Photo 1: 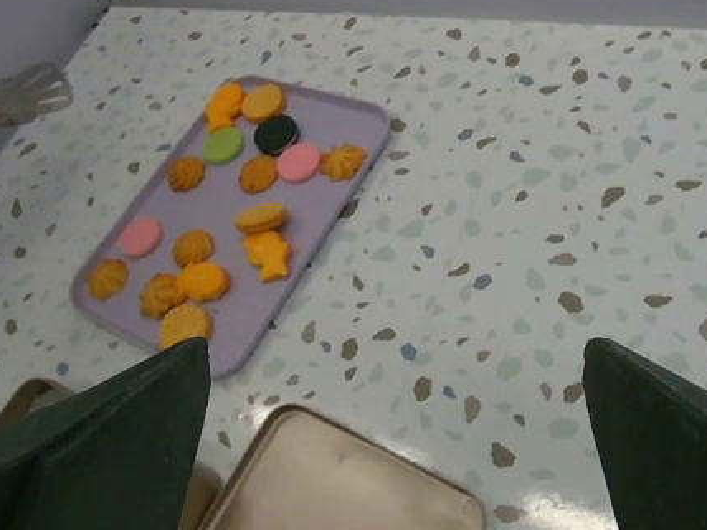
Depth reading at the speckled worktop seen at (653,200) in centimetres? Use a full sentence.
From where the picture was taken, the speckled worktop seen at (653,200) is about 50 cm away.
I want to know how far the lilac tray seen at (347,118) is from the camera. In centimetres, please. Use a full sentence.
The camera is separated from the lilac tray seen at (347,118) by 65 cm.
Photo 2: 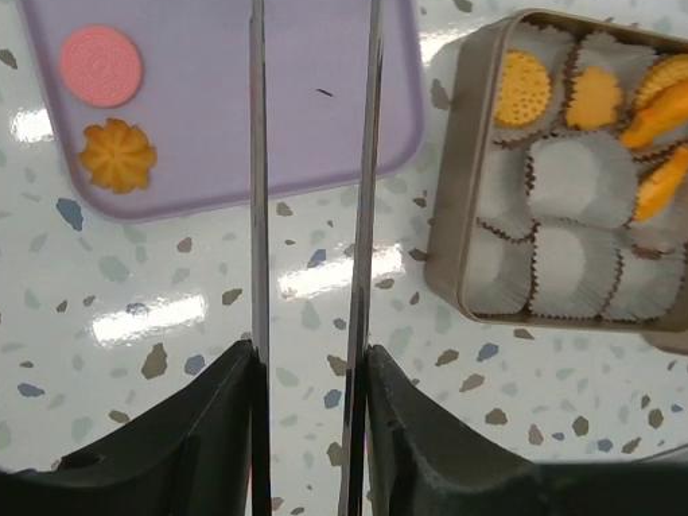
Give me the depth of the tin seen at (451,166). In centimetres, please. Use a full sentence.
The tin seen at (451,166) is at a depth of 34 cm.
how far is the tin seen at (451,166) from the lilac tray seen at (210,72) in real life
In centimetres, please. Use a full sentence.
The distance from the lilac tray seen at (210,72) to the tin seen at (451,166) is 16 cm.
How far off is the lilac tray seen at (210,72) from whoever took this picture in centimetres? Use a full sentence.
The distance between the lens and the lilac tray seen at (210,72) is 31 cm.
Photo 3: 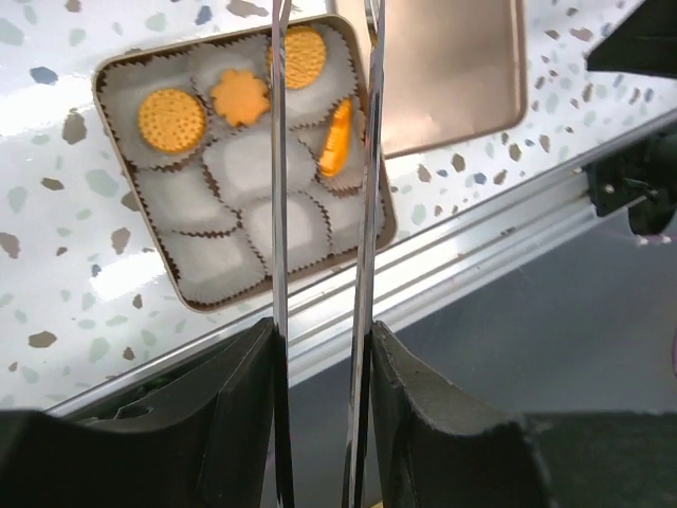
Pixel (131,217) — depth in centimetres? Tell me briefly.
Along the camera's viewing axis, pixel (131,217) is 33 cm out.
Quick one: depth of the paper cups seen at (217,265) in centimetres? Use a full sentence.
The paper cups seen at (217,265) lie at roughly 36 cm from the camera.
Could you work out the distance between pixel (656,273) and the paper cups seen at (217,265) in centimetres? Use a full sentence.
Between pixel (656,273) and the paper cups seen at (217,265), the distance is 58 cm.
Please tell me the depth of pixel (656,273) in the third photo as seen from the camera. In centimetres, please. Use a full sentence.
Along the camera's viewing axis, pixel (656,273) in the third photo is 56 cm out.
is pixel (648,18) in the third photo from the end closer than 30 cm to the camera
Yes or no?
no
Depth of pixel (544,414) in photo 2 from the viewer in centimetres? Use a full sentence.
By my estimate, pixel (544,414) in photo 2 is 42 cm from the camera.
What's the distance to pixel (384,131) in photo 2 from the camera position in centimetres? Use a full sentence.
The picture puts pixel (384,131) in photo 2 at a depth of 34 cm.
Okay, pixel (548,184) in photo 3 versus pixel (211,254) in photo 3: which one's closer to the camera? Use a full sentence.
The nearer to the camera, of pixel (548,184) in photo 3 and pixel (211,254) in photo 3, is pixel (211,254) in photo 3.
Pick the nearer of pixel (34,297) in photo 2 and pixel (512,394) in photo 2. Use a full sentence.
Checking pixel (34,297) in photo 2 against pixel (512,394) in photo 2, the one with less depth is pixel (34,297) in photo 2.
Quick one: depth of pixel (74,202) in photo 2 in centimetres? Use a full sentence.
The picture puts pixel (74,202) in photo 2 at a depth of 32 cm.
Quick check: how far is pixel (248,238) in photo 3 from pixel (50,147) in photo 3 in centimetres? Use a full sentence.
The direct distance between pixel (248,238) in photo 3 and pixel (50,147) in photo 3 works out to 16 cm.
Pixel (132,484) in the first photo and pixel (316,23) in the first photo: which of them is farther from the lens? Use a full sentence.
As for pixel (132,484) in the first photo and pixel (316,23) in the first photo, the farther away is pixel (316,23) in the first photo.
